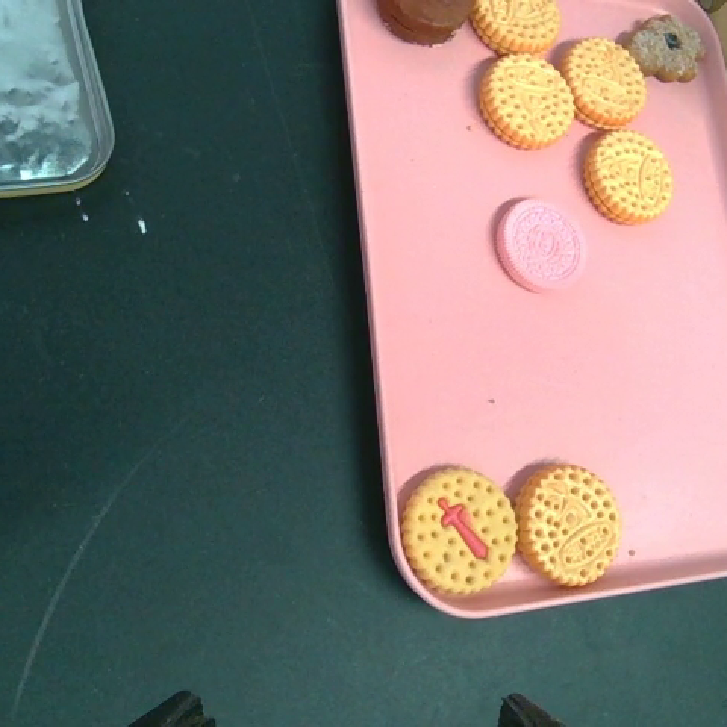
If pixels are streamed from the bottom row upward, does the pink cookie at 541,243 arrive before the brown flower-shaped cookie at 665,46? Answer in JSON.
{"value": "yes"}
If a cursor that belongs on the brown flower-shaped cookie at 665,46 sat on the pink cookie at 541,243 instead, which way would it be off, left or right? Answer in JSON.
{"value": "left"}
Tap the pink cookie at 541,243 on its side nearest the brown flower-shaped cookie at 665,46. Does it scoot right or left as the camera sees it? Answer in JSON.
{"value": "left"}
